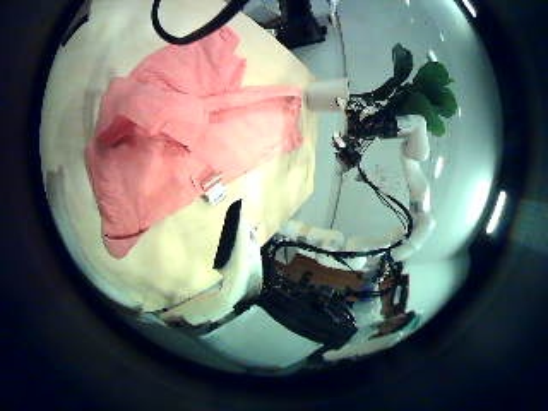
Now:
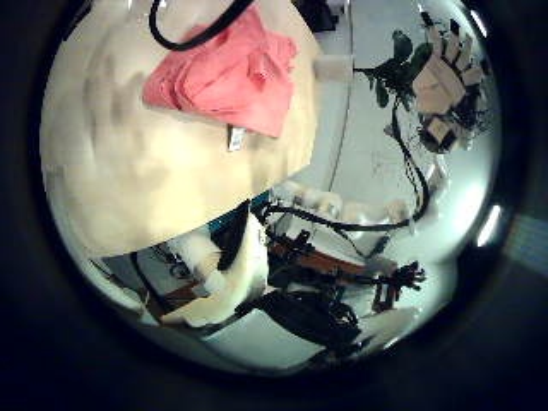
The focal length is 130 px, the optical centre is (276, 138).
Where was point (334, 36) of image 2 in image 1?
[324, 49]
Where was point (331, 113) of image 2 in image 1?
[330, 132]
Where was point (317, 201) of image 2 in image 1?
[320, 239]
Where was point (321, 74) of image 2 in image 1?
[314, 105]
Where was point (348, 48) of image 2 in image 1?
[341, 62]
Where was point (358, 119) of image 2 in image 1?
hidden
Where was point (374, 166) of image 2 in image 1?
[378, 181]
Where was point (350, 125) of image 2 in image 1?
hidden
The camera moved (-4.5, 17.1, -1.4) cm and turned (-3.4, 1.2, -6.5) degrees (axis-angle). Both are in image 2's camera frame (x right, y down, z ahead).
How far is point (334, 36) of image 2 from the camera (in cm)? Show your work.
In image 1: (324, 49)
Lens distortion: too large to triangulate
Depth ≈ 111.3 cm
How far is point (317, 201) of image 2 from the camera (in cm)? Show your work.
In image 1: (320, 239)
Lens distortion: too large to triangulate
Depth ≈ 49.0 cm
